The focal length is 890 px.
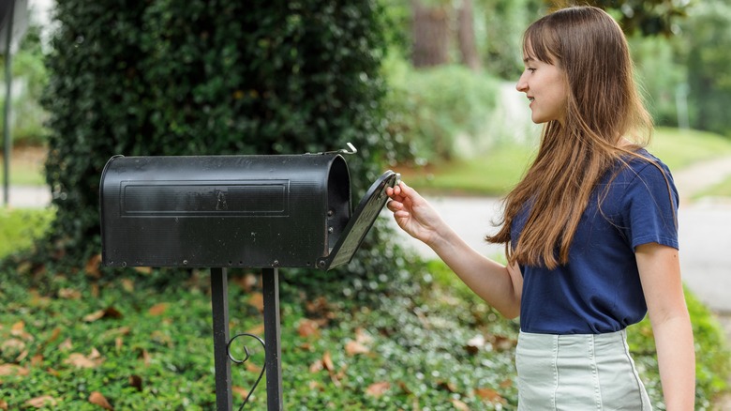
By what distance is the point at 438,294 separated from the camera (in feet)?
20.5

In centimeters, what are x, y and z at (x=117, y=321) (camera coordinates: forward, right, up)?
(460, -129, -60)

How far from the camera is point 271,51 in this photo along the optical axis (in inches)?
209

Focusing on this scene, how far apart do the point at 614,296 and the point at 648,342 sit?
3.57 metres

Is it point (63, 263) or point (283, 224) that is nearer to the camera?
point (283, 224)

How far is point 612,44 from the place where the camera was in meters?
2.19

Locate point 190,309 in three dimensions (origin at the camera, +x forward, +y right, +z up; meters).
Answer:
(4.88, -0.96, -0.57)

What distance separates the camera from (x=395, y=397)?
401 cm

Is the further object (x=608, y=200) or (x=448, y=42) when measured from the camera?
(x=448, y=42)

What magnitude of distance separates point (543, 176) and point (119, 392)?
216 cm

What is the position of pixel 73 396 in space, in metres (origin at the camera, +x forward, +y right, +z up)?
(3.54, -1.17, -0.76)

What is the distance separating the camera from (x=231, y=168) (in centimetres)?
246

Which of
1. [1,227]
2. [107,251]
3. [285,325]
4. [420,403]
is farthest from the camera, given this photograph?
[1,227]

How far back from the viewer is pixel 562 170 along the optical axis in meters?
2.18

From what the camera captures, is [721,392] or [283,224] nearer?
[283,224]

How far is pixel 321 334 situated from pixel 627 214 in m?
2.90

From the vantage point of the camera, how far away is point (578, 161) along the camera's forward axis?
2154mm

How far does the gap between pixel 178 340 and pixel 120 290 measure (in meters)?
1.13

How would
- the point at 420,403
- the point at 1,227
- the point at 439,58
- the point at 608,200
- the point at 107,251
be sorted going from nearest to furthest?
the point at 608,200 → the point at 107,251 → the point at 420,403 → the point at 1,227 → the point at 439,58

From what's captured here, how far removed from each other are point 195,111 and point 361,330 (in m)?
1.69

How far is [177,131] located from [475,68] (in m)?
17.6

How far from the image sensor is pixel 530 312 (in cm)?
219

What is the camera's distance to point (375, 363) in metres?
4.42
